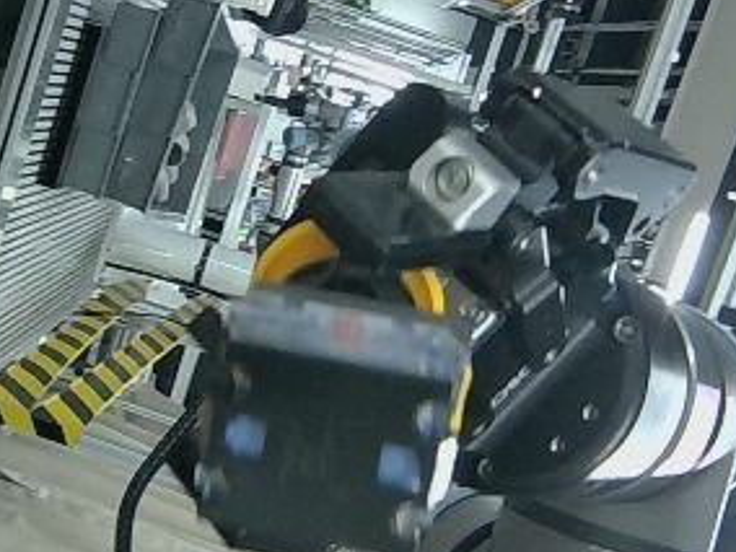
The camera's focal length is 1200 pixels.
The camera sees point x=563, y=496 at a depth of forty-two centimetres.
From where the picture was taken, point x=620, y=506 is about forty-three centimetres away.
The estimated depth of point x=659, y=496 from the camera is forty-three centimetres.
